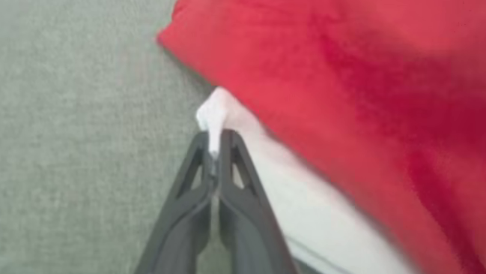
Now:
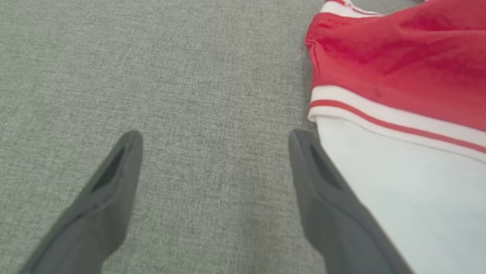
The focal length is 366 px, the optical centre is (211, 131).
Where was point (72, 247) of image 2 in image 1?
on the gripper
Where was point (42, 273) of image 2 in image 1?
on the gripper
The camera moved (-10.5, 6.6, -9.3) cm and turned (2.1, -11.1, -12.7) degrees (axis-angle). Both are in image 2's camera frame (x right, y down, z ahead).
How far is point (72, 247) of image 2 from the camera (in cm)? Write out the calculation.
Same point in image 1: it moves with the camera, so can't triangulate
Depth ≈ 7.4 cm
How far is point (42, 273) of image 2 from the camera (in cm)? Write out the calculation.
Same point in image 1: it moves with the camera, so can't triangulate
Depth ≈ 6.7 cm
